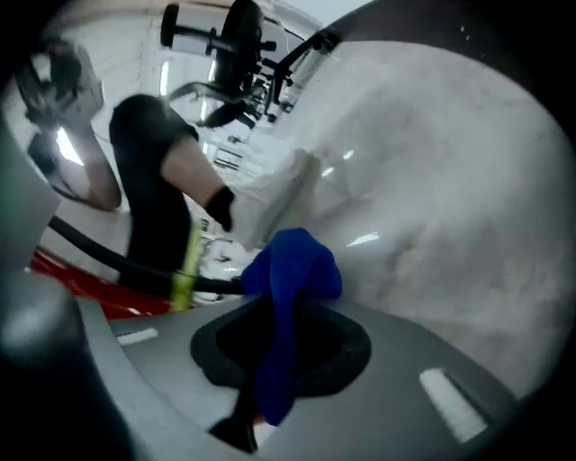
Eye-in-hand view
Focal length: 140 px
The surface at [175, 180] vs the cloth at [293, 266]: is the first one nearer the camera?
No.
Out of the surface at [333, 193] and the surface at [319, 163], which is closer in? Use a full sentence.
From the camera's viewpoint, the closer of the surface at [333, 193] and the surface at [319, 163] is the surface at [333, 193].
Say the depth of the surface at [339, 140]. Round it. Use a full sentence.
By my estimate, the surface at [339, 140] is 18 cm from the camera.
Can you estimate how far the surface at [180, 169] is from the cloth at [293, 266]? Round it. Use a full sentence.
The straight-line distance between the cloth at [293, 266] and the surface at [180, 169] is 30 cm.
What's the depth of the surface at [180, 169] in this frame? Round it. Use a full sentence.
The surface at [180, 169] sits 23 cm from the camera.
